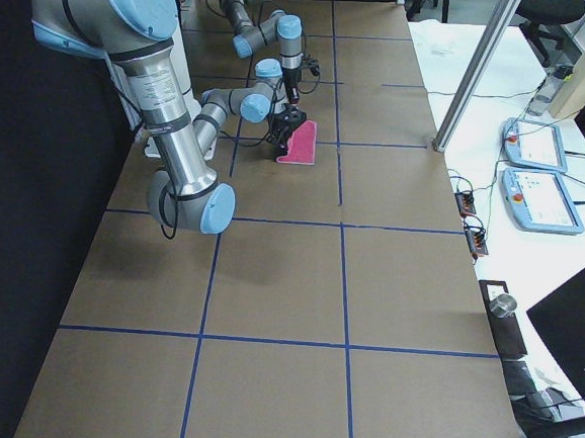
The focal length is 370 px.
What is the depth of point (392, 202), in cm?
129.2
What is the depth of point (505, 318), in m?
1.088
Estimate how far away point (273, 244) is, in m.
1.189
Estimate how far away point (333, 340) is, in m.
1.016
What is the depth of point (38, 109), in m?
0.991
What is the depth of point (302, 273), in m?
1.132
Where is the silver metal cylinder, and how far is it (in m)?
(504, 304), 1.086 m
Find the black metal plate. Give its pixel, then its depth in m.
(509, 340), 1.053 m
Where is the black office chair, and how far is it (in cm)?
(535, 15), 306.7 cm
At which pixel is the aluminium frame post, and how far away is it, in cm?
(480, 67), 114.5 cm
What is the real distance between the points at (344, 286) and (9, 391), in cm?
96.8
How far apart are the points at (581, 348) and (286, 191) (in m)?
0.902
